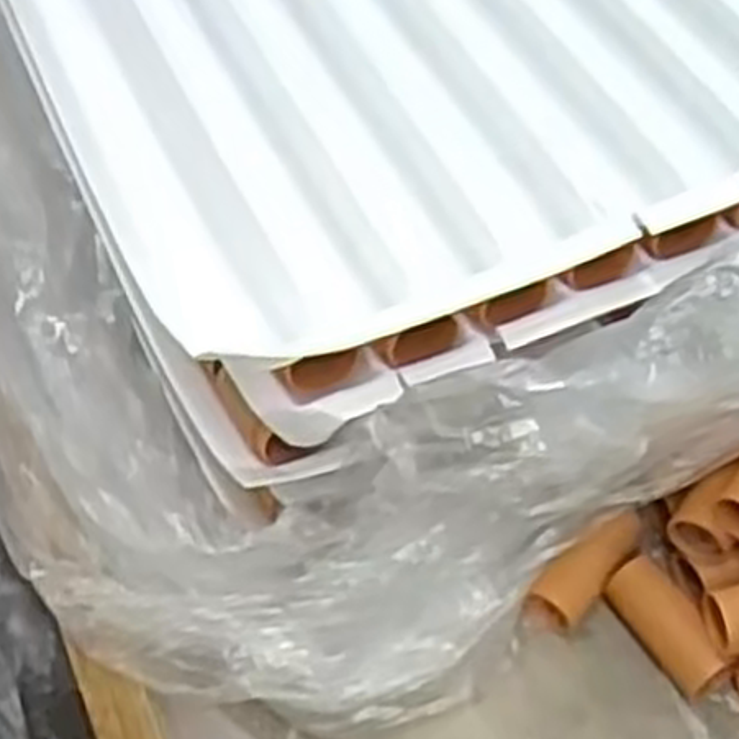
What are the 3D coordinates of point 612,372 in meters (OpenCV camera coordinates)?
(0.063, 0.001, 0.328)

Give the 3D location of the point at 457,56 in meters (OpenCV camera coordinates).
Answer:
(0.031, -0.110, 0.442)

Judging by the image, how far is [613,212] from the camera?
1.222ft

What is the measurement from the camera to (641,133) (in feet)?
1.329

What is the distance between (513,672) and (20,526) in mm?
169

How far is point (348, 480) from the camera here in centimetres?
38.8

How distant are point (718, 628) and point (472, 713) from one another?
0.274 feet

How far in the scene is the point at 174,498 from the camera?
0.397m

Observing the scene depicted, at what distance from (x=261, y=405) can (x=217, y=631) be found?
0.233ft

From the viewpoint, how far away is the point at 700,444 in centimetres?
38.1

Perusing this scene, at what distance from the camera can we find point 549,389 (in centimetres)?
32.7

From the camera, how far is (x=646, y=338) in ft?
1.095

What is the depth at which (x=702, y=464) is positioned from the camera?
0.392m

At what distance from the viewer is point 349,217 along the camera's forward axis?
1.313ft

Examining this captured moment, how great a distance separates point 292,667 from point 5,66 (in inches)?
11.58

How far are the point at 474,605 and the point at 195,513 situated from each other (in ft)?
0.322

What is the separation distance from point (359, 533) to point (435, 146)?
0.129 metres

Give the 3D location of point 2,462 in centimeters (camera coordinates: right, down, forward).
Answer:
(-12.4, 3.1, 43.0)
